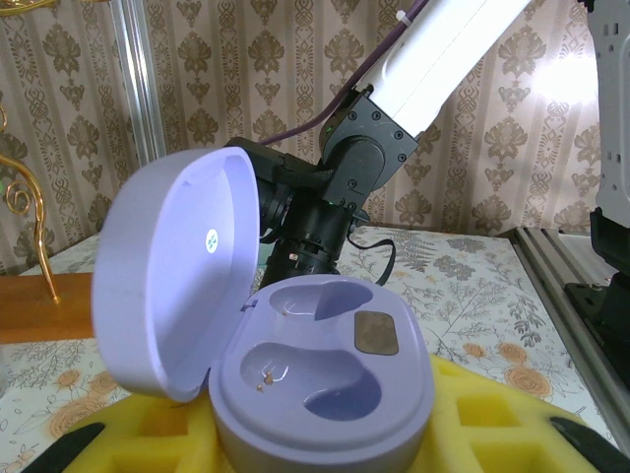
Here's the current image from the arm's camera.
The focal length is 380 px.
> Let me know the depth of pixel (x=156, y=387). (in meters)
0.054m, roughly.
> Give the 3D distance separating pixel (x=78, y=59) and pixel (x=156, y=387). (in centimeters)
Around 75.0cm, point to point.
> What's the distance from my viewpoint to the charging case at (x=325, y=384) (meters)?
0.069m.
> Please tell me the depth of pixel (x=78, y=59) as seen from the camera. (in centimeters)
The camera is 62.5cm from pixel (x=78, y=59).
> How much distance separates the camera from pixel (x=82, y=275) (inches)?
It's roughly 19.8in from the lens.
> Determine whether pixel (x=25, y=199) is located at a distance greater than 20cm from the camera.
yes
